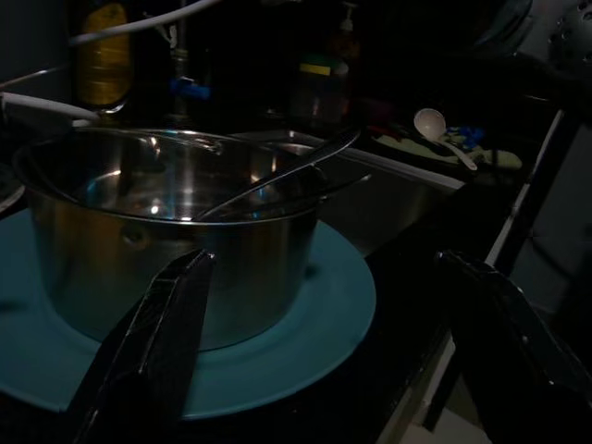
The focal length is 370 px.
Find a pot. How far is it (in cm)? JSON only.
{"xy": [89, 231], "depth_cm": 14.4}
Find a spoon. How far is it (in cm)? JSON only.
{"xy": [428, 120], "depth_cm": 76.1}
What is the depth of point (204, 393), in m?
0.143
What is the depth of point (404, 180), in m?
0.590
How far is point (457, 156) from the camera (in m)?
0.685
